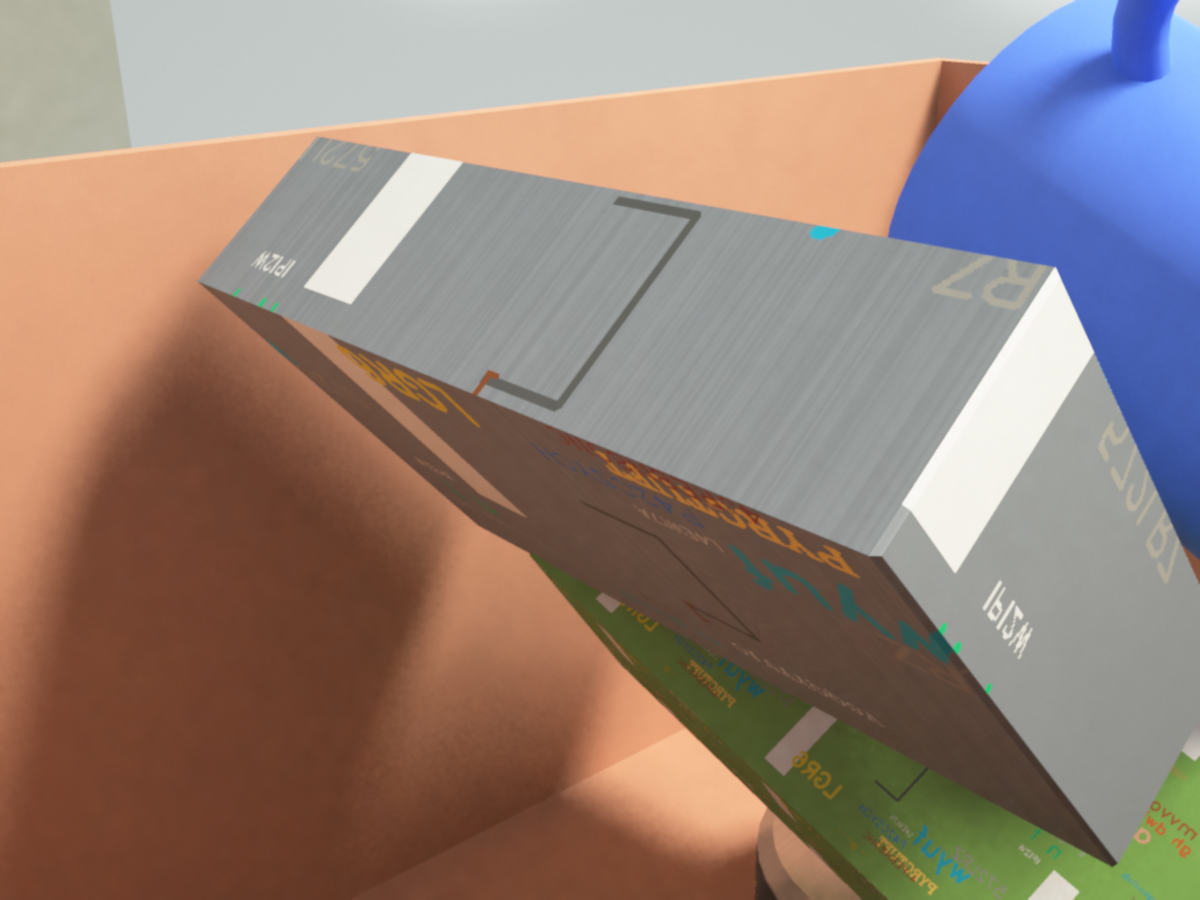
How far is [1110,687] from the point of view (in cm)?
18.0

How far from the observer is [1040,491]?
15.3 cm

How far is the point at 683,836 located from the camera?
15.59 inches

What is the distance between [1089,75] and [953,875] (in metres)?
0.151

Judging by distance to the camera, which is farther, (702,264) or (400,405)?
(400,405)

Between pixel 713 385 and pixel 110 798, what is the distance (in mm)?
221

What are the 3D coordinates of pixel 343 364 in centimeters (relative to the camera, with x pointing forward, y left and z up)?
(23.8, 4.8, 1.6)

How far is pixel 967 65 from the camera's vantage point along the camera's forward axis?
42.6 cm

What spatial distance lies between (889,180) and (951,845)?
25.5cm

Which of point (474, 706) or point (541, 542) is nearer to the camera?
point (541, 542)

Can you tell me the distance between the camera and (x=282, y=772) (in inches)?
13.52

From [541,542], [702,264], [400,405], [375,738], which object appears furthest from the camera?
[375,738]

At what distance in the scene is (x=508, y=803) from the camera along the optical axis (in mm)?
403

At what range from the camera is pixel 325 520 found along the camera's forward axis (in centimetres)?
32.9

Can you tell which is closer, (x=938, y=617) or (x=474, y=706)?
(x=938, y=617)

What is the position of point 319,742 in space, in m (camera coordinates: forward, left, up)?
(0.348, 0.076, -0.079)

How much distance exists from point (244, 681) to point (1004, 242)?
0.212m

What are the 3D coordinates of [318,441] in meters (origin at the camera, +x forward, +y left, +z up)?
(0.321, 0.070, 0.002)

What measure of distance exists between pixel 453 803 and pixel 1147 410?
24.3 cm

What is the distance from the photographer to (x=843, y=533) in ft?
0.454

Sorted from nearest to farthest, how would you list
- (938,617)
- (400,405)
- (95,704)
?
1. (938,617)
2. (400,405)
3. (95,704)

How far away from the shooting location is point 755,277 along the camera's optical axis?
17.0 cm

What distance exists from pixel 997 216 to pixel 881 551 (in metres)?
0.129
